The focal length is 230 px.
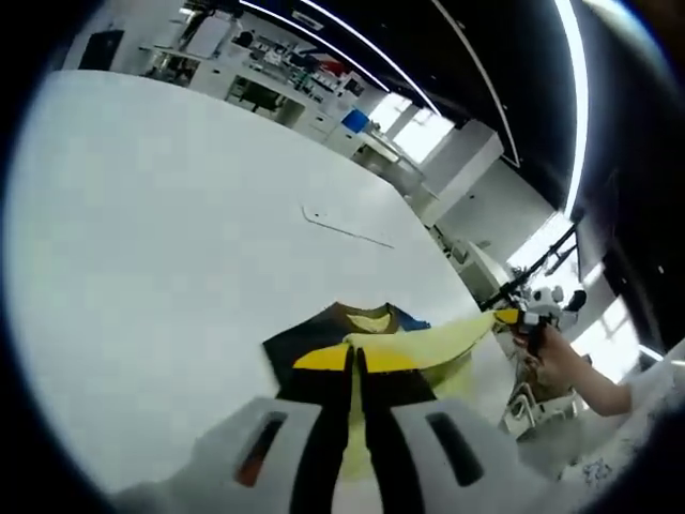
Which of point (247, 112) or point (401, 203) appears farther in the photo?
point (401, 203)

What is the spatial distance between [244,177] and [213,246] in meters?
0.205

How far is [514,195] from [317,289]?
563.7 centimetres

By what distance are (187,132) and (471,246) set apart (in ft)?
8.430

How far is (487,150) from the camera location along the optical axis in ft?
12.398

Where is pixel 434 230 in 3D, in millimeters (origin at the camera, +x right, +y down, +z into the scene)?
(1934, -477, 5150)

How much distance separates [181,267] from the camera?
19.9cm

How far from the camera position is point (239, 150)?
45.1 cm

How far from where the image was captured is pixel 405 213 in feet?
3.285

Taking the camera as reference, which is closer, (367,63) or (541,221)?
(541,221)

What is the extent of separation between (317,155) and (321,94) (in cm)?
547.7

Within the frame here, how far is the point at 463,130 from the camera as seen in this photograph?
13.098 feet

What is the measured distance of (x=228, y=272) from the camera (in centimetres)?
24.2

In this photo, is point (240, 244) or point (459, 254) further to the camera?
point (459, 254)

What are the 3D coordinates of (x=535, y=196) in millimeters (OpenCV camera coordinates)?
(4195, -1245, 3811)

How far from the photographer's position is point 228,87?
4.545 ft

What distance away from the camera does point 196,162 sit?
12.70 inches

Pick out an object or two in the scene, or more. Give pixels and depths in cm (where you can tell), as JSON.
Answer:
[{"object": "yellow hem", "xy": [428, 345]}, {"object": "white table", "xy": [161, 236], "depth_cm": 19.8}]
